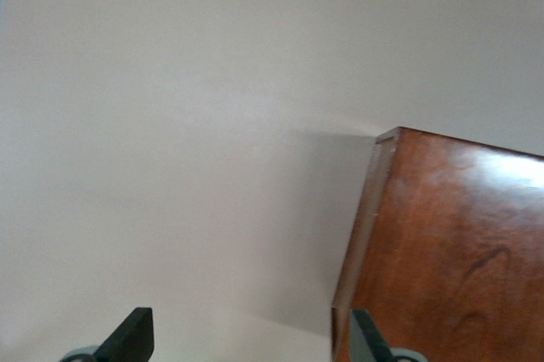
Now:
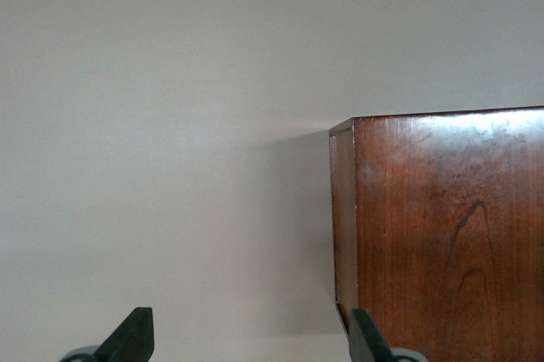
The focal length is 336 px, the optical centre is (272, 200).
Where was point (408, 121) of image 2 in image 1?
[455, 145]
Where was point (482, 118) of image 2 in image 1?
[535, 164]
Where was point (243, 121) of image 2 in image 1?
[295, 106]
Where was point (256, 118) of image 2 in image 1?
[309, 106]
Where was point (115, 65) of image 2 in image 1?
[193, 21]
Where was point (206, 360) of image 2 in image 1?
[195, 319]
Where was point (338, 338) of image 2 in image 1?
[323, 340]
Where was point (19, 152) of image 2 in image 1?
[88, 78]
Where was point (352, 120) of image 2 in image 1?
[398, 128]
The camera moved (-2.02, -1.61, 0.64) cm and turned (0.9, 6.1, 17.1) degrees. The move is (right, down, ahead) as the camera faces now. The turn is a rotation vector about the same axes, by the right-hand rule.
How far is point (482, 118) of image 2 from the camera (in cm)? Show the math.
Same point in image 1: (535, 164)
Lens distortion: small
Without the rotation = (535, 164) rotated by (-0.9, -6.1, -17.1) degrees = (462, 106)
Shift in x = 462 − 482 = -20 px
Pixels from centre = 462 − 272 = 190 px
Depth = (focal length × move right − pixels from centre × move ahead) ÷ shift = (336 × (-2.02) − 190 × 0.64) ÷ (-20) = (-678.72 − 121.6) ÷ (-20) = -800.32 ÷ (-20) = 40.0 cm
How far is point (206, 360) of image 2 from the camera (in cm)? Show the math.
Same point in image 1: (195, 319)
Lens distortion: small
Without the rotation = (195, 319) rotated by (-0.9, -6.1, -17.1) degrees = (197, 351)
Shift in x = 197 − 206 = -9 px, too small to triangulate
Depth by eye ≈ 68.3 cm
